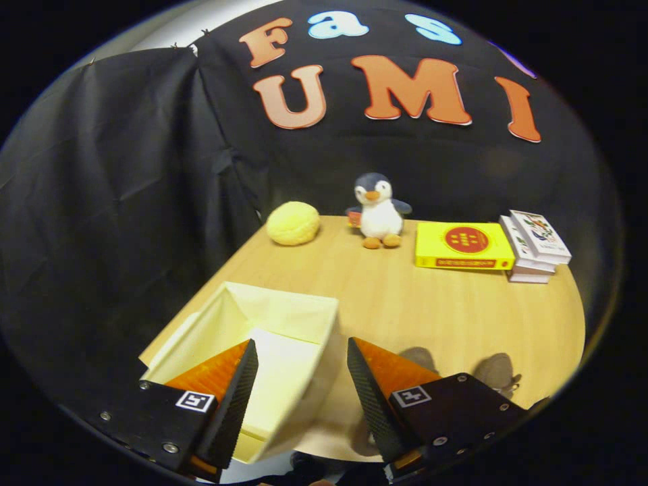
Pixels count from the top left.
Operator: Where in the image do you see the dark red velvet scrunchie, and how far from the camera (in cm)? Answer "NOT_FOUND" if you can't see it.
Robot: NOT_FOUND
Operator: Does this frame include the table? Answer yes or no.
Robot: Yes
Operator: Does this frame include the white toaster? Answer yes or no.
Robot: No
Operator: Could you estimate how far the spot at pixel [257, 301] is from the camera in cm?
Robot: Around 31 cm
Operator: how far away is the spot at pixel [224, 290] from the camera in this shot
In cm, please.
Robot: Around 32 cm
